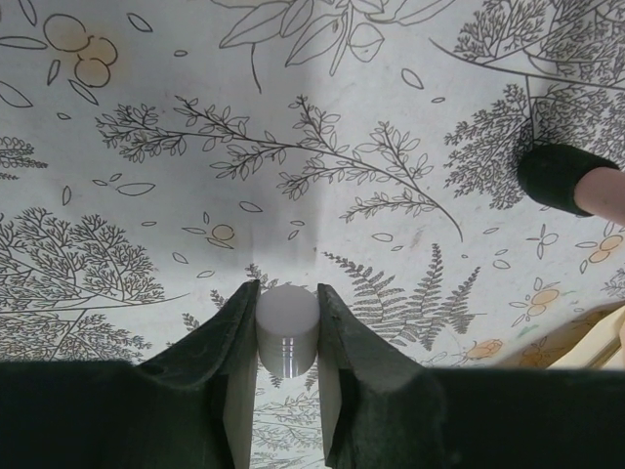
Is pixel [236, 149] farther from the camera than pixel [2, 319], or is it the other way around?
Pixel [2, 319]
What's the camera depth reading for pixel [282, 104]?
11.7 cm
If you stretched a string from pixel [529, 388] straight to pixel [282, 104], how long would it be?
10.0 cm
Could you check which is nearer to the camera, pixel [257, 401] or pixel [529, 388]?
Pixel [529, 388]
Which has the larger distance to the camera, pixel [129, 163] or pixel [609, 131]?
Pixel [609, 131]
